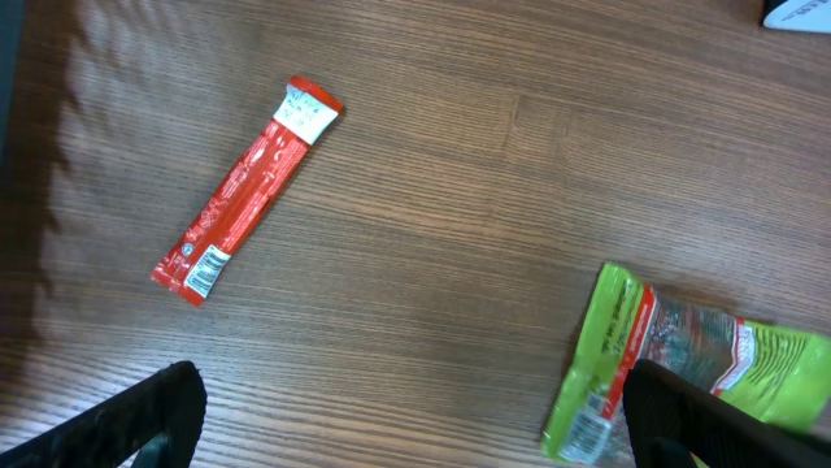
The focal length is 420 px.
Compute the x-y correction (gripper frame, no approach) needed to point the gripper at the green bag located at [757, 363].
The sideways and vertical offset from the gripper's axis to the green bag located at [757, 363] is 23.4 centimeters right and 13.3 centimeters down.
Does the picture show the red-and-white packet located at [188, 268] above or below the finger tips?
The red-and-white packet located at [188, 268] appears above the finger tips in the picture.
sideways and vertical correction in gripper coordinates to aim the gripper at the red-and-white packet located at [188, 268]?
Aligning the claw with the red-and-white packet located at [188, 268] in the gripper's frame takes 13.7 centimeters left and 5.7 centimeters down.
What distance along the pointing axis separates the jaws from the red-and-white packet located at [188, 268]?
Looks like 14.7 centimeters.
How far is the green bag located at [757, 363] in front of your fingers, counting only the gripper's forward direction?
Looks like 14.8 centimeters.
